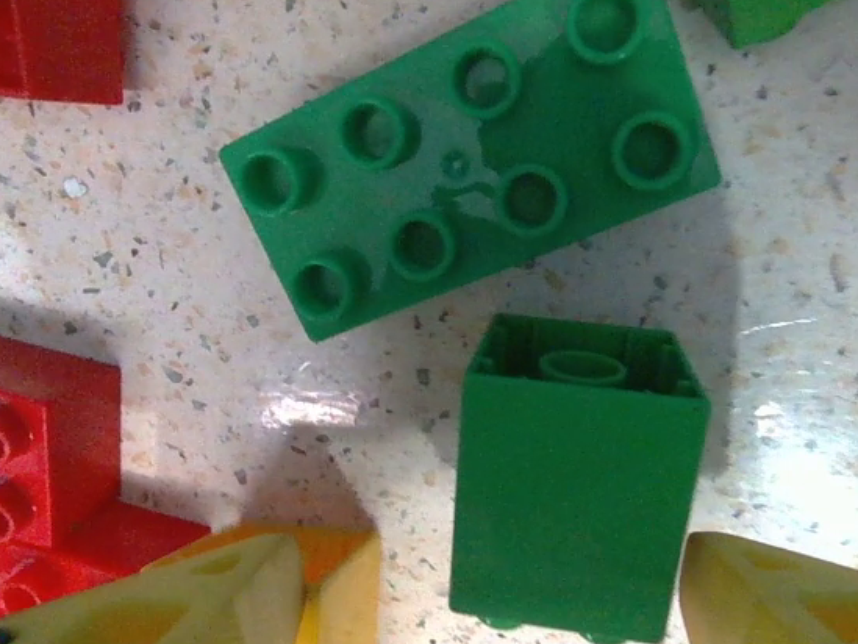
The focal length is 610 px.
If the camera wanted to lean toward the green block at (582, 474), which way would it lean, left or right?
right
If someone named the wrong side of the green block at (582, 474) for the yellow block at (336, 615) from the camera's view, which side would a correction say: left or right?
left
